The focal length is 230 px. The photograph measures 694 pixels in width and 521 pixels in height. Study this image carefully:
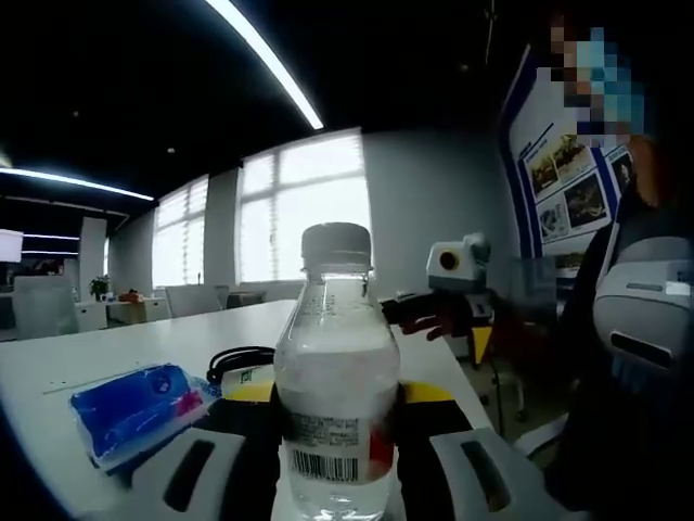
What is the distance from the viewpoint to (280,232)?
8.888 ft

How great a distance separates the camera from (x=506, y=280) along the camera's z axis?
1.94 metres

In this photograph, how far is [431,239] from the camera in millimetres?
2195

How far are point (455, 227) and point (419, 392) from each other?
7.753ft

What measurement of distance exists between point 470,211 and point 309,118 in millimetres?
1912

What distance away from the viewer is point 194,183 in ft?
10.31

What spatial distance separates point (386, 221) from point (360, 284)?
2.34m

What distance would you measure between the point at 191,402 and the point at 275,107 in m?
3.02

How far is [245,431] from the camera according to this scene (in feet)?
0.21

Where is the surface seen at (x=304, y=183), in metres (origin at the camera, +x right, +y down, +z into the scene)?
(-0.490, -1.109, 2.606)

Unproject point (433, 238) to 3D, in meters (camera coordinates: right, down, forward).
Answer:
(0.896, -0.377, 2.187)

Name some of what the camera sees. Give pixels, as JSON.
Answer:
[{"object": "white table", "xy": [65, 375]}, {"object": "clear water bottle", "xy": [336, 379]}]

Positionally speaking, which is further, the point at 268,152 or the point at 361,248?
the point at 268,152

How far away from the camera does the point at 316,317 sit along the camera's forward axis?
90mm

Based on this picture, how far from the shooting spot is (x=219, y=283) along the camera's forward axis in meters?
2.91

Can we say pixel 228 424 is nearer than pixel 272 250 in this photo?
Yes

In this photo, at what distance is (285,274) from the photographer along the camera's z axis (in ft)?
8.86
